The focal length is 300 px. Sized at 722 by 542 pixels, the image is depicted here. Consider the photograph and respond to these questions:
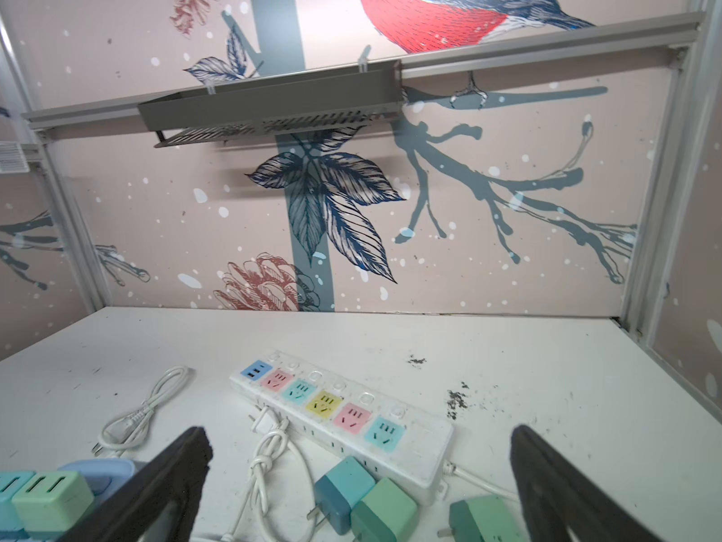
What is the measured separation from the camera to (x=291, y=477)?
321 mm

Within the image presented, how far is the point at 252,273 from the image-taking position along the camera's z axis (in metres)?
0.71

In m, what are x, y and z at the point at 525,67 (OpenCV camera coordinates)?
(0.262, -0.303, 0.481)

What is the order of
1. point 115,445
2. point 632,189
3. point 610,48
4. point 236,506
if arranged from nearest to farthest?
point 236,506, point 115,445, point 610,48, point 632,189

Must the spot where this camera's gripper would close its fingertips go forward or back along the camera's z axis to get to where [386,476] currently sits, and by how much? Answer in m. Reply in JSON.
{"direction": "forward", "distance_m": 0.205}

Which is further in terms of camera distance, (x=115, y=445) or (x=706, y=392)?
(x=706, y=392)

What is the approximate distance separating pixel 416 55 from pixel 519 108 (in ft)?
0.62

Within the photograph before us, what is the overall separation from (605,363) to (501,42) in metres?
0.46

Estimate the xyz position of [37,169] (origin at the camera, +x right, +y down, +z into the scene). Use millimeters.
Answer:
(-729, -215, 674)

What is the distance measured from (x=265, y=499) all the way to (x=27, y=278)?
772mm

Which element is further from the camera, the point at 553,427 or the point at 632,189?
the point at 632,189

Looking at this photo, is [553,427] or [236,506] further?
[553,427]

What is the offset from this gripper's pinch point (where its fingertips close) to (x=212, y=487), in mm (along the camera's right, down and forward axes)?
(-154, 163, 225)

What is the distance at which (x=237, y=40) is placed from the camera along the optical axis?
1.827 ft

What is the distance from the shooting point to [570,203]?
0.53 meters

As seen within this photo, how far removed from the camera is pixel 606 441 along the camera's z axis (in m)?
0.33

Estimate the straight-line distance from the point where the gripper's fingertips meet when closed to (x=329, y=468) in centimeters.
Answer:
27.8

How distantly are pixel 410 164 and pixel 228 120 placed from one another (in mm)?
315

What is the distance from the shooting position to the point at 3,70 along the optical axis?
61.1 cm

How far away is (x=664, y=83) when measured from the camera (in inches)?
17.64

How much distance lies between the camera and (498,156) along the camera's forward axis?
53.2cm

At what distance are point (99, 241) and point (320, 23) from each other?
0.72 metres

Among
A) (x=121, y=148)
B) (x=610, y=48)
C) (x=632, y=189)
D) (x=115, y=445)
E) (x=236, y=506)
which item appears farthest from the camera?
(x=121, y=148)

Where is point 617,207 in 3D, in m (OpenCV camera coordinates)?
(0.434, -0.102, 0.517)

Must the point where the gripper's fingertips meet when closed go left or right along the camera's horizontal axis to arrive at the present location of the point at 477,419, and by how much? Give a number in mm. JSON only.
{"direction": "right", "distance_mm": 142}

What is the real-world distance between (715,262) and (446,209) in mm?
368

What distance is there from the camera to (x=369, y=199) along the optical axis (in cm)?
60.5
